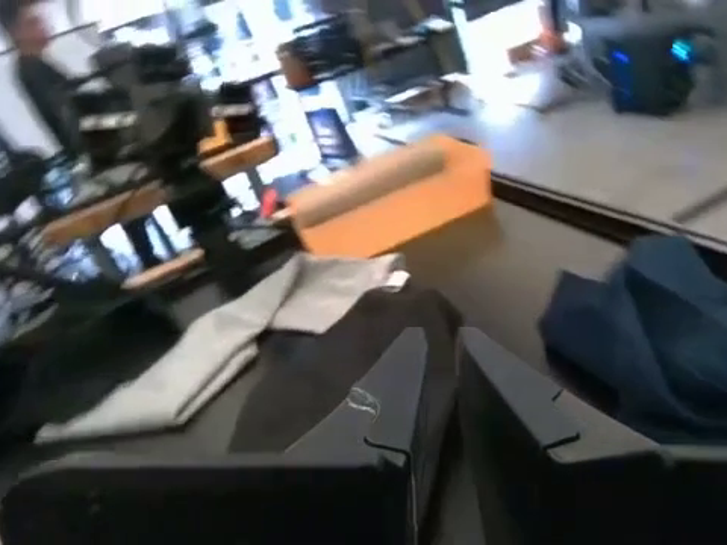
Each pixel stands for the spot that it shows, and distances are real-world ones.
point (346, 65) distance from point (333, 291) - 404.3 cm.
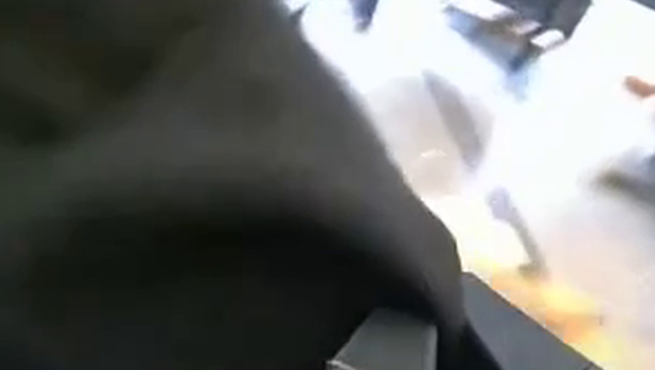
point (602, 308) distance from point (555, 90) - 254.1 cm.
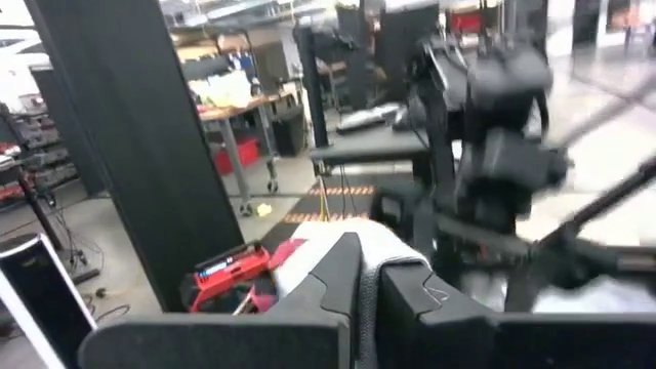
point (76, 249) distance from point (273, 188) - 188.0 cm.
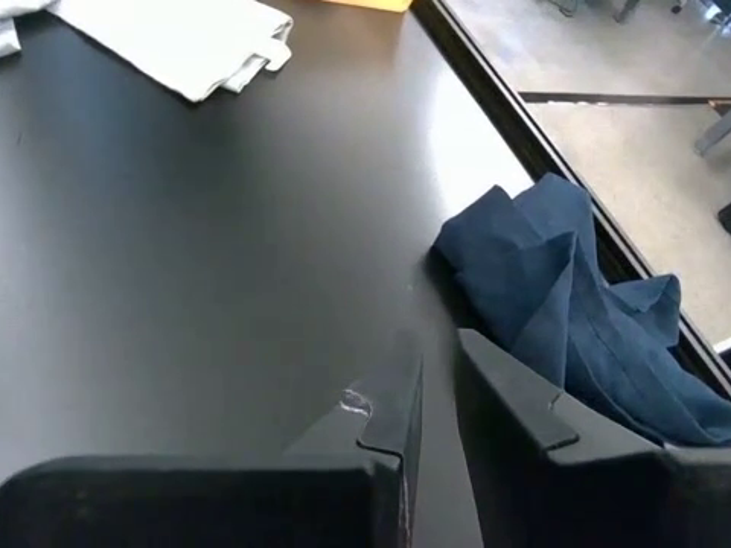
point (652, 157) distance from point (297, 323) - 260.1 cm.
